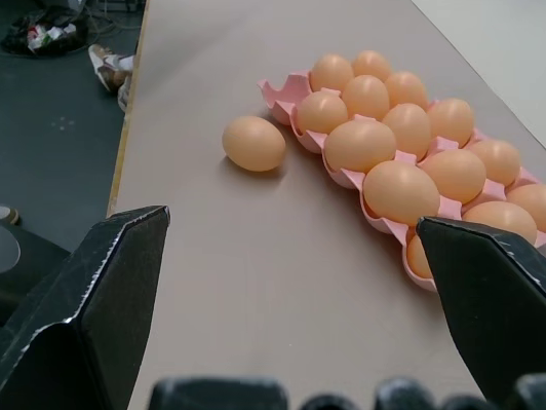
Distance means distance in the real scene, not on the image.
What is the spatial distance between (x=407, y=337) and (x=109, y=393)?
199mm

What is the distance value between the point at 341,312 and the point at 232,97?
227 millimetres

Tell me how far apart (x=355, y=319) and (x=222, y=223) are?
0.340 feet

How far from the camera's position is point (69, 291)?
0.060m

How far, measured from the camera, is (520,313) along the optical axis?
2.62 inches

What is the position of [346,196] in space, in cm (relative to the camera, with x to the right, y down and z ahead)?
(5.5, -0.6, 30.3)

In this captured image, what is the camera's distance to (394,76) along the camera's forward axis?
349mm

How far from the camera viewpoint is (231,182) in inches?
11.70

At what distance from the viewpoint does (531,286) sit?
0.065 m

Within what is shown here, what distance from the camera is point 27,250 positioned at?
1.298 ft

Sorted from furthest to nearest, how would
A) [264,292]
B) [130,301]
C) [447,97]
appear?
1. [447,97]
2. [264,292]
3. [130,301]

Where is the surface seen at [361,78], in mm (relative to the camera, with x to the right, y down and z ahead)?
(73, -104, 332)

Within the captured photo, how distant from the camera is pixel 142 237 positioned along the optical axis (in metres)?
0.082

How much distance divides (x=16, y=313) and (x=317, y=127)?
0.855 feet

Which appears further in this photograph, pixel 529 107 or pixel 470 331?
pixel 529 107

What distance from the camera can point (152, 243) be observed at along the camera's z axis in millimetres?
90

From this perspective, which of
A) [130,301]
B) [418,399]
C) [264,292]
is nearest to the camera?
[418,399]

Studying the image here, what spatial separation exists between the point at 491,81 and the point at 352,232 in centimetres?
30.3

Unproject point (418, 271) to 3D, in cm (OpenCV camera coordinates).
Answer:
(8.5, 3.9, 23.7)

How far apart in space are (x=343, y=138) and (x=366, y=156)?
21 millimetres

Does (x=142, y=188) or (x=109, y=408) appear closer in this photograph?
(x=109, y=408)

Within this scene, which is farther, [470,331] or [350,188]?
[350,188]

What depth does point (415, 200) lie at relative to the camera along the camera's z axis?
244mm
